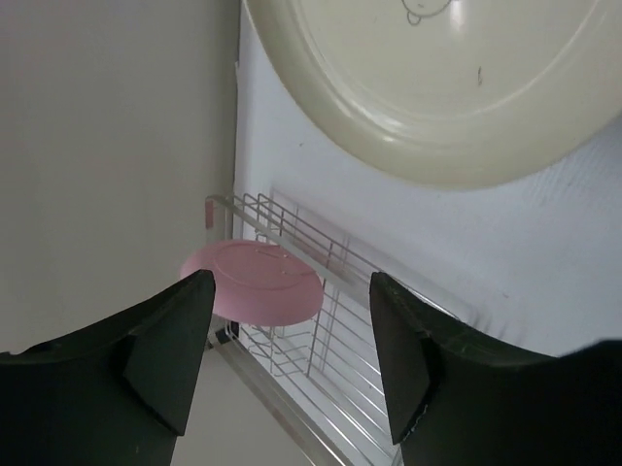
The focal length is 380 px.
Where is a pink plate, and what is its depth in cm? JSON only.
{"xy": [266, 286], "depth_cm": 47.6}
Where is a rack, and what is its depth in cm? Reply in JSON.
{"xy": [323, 359], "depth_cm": 65.3}
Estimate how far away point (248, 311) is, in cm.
44.3
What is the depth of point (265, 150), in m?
0.617
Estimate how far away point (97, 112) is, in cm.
53.5
